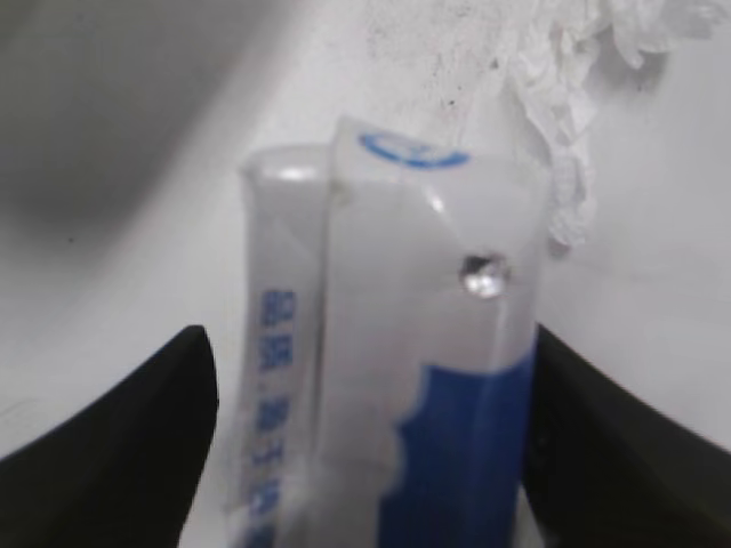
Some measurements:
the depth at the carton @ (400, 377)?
Depth: 6 cm.
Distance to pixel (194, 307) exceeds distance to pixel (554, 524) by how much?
It's 6 cm farther away.
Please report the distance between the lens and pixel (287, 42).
I'd say 16 cm.
